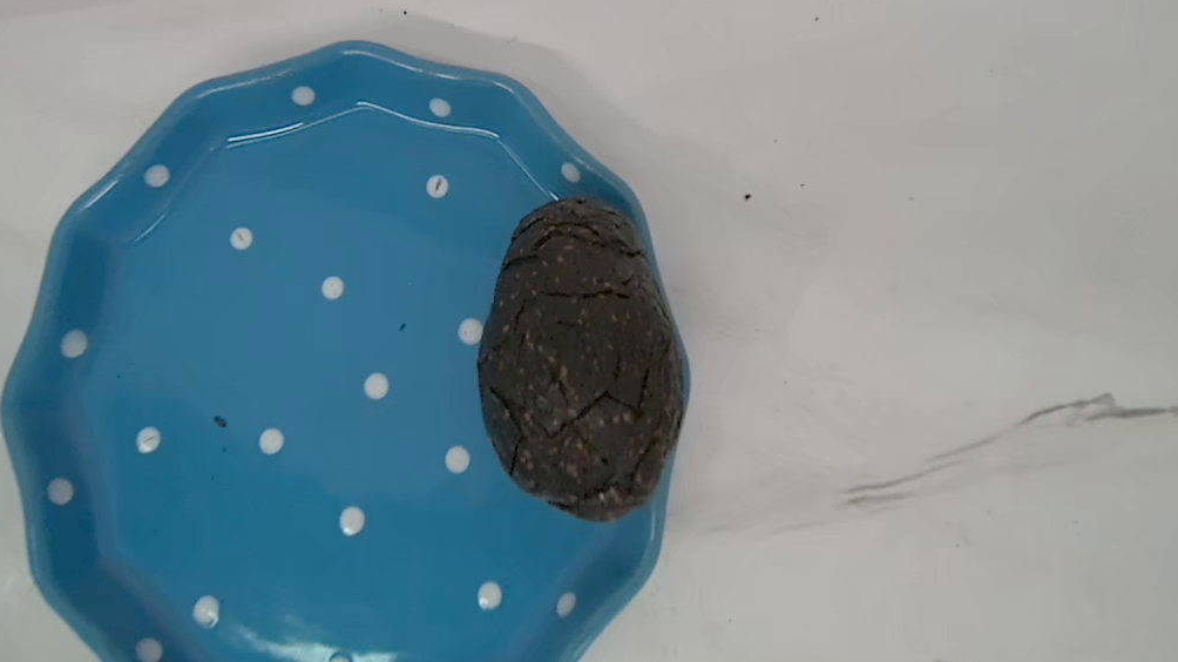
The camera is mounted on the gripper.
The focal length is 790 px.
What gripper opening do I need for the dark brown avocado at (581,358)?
Approximately 0.053 metres

